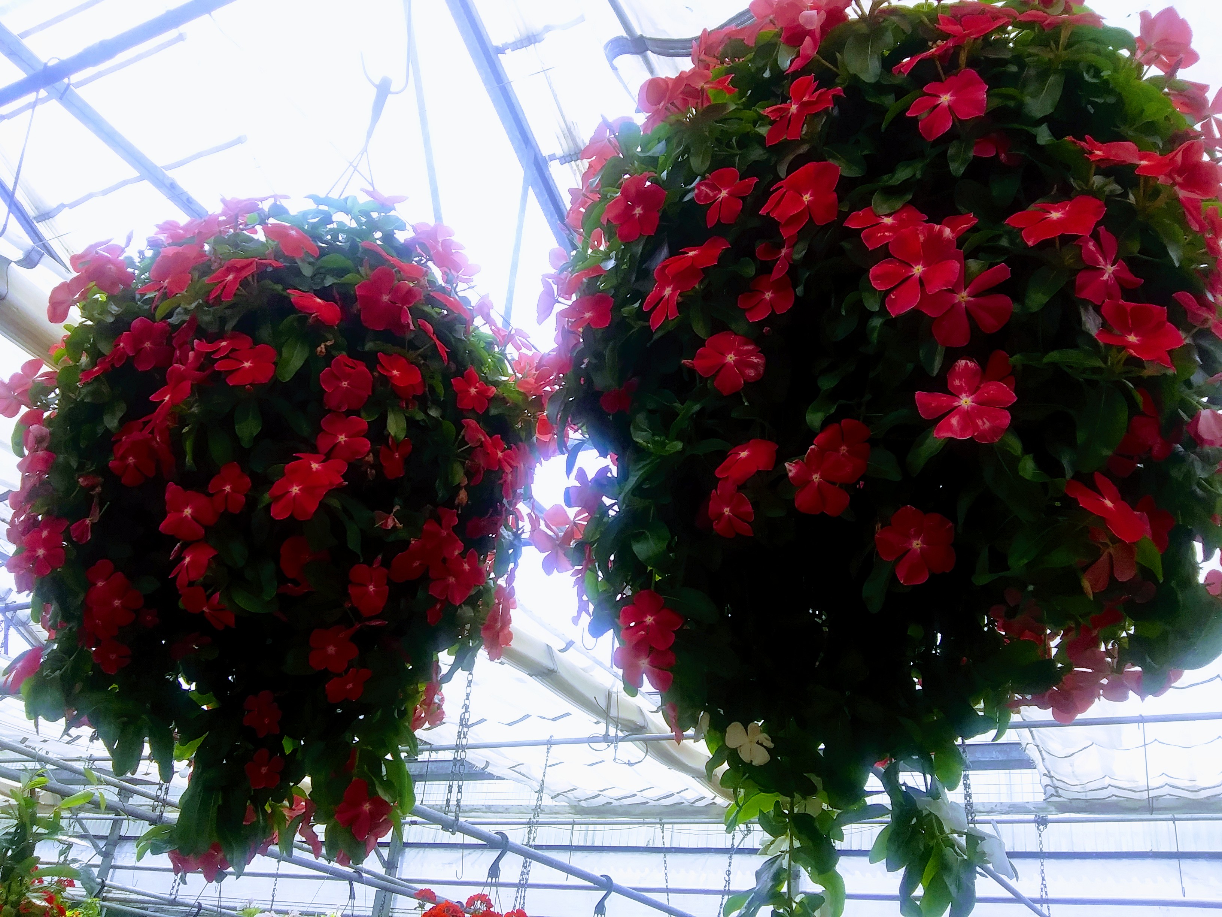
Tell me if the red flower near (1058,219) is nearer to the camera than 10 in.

no

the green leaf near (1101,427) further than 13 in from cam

yes

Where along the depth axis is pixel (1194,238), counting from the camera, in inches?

25.6 in

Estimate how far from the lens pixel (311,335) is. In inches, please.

32.6 in

